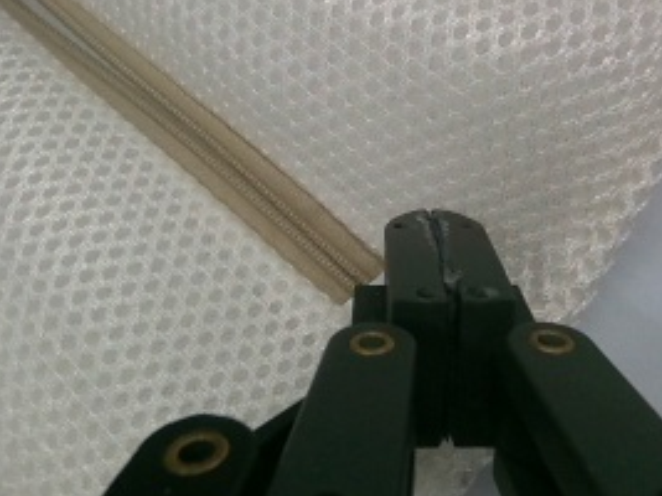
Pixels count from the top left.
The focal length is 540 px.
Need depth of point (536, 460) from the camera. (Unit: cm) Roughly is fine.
6
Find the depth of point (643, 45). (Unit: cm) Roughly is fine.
10
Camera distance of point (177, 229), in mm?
110
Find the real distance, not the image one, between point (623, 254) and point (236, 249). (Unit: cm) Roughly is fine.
8
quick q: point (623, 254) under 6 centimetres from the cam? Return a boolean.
False
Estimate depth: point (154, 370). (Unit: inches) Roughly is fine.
4
